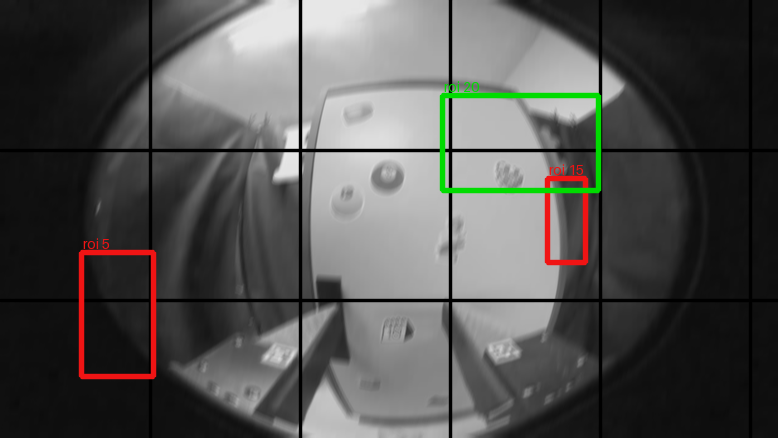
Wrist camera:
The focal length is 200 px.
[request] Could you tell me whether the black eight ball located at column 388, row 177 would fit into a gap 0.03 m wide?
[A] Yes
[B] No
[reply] B
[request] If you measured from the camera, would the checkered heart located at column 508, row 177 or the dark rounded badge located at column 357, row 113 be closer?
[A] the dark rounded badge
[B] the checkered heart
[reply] B
